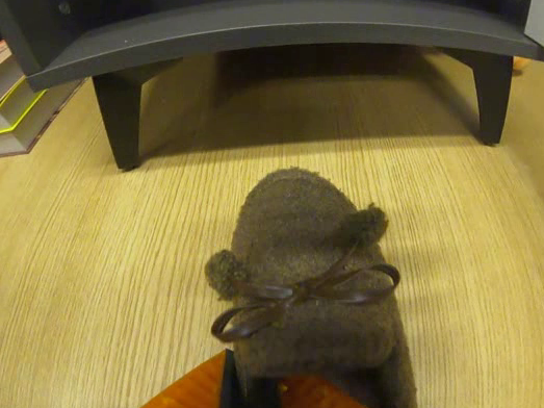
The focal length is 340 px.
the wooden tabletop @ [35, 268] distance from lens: 19.7 centimetres.
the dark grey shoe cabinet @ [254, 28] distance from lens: 15.4 centimetres.
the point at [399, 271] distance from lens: 18.4 centimetres.
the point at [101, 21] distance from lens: 20.9 centimetres.
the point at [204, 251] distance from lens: 19.8 centimetres.
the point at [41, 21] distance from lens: 14.2 centimetres.
